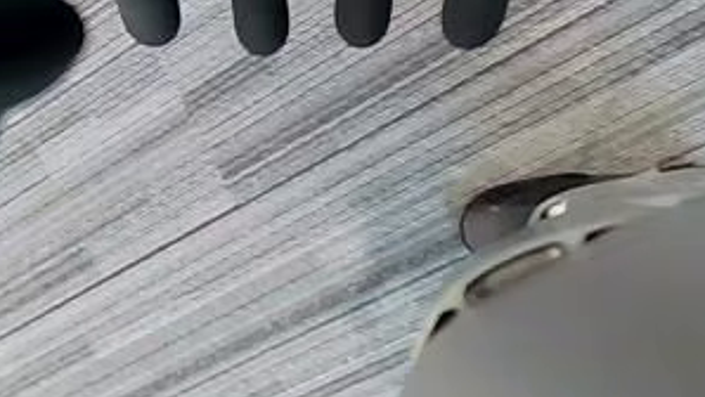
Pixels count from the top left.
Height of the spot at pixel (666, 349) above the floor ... 17 inches.
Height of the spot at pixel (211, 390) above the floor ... 0 inches.
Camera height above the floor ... 23 inches.
